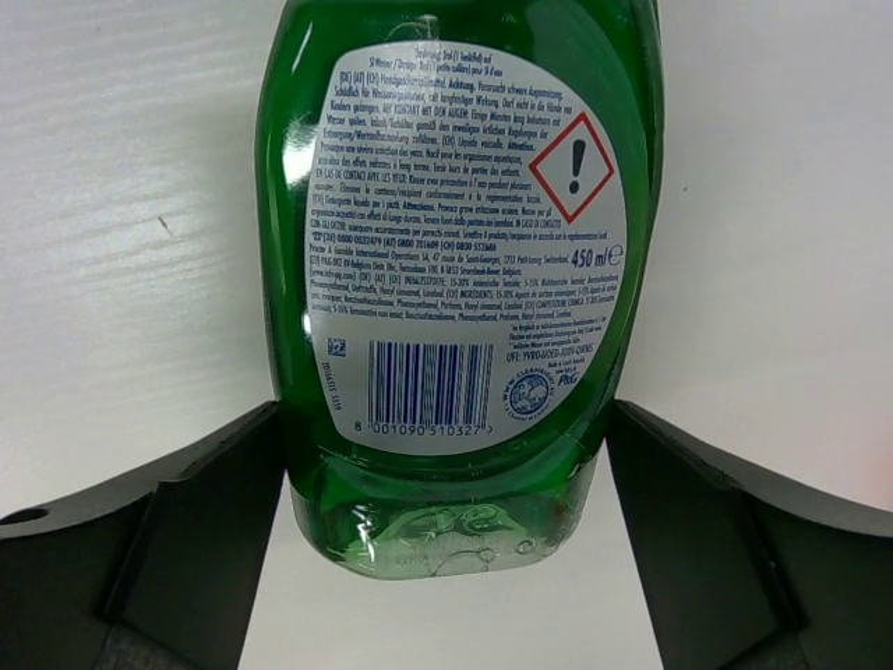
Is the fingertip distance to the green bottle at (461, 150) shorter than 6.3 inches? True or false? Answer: true
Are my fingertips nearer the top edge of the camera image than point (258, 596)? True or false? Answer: true
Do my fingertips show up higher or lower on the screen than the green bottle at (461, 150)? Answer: lower
